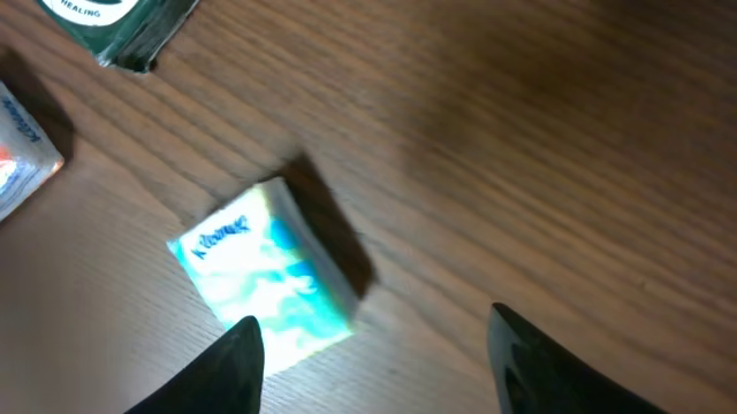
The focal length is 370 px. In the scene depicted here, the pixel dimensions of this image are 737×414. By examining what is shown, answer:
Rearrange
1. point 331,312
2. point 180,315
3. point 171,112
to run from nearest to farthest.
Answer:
1. point 331,312
2. point 171,112
3. point 180,315

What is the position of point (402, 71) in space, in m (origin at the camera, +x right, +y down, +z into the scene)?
(0.016, -0.057, 0.160)

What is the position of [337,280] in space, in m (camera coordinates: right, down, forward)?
(-0.012, 0.034, 0.170)

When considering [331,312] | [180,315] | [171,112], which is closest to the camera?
[331,312]

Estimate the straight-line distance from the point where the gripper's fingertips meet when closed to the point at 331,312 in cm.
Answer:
6.0

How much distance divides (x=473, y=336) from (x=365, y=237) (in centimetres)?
7.1

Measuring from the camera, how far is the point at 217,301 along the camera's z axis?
6.11 inches

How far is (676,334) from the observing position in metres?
0.169

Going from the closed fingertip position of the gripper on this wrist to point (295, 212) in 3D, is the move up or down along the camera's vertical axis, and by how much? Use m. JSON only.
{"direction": "up", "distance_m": 0.032}

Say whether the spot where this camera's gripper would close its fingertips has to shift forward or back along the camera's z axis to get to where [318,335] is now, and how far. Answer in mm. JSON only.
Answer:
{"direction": "forward", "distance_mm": 61}

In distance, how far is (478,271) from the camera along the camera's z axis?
0.173 meters

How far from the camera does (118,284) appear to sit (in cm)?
19.6

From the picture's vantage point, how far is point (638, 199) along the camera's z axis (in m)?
0.159

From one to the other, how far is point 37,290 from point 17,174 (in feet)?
0.248

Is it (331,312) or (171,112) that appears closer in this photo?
(331,312)

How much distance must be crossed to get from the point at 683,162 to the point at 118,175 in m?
0.257

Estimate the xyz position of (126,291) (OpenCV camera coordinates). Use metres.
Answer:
(-0.126, 0.046, 0.196)

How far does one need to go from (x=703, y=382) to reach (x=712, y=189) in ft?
0.299

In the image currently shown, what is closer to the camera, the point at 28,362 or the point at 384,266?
the point at 384,266

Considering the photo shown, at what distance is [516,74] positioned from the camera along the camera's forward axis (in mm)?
155

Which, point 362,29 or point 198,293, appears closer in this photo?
point 362,29

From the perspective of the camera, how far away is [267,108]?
0.553ft

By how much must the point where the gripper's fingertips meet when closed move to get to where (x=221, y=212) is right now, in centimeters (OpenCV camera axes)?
(-5.7, -3.2, 5.4)

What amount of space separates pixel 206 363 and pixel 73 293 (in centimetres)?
18.4

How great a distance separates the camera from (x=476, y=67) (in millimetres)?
156

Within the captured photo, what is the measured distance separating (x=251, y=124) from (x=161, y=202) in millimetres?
61

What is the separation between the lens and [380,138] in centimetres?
16.6
